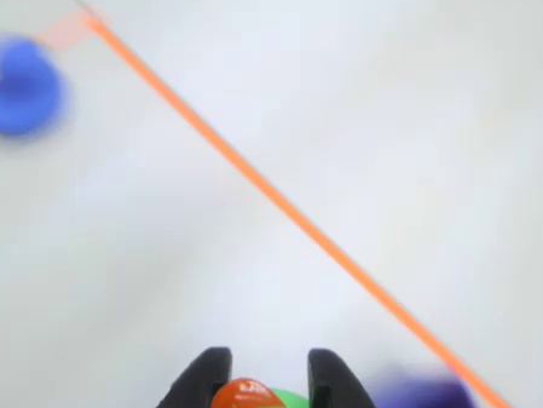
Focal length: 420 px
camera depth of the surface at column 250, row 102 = 33cm.
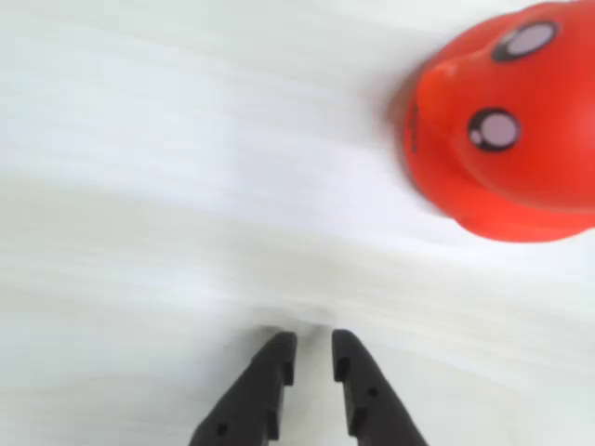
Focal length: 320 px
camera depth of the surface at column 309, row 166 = 10cm.
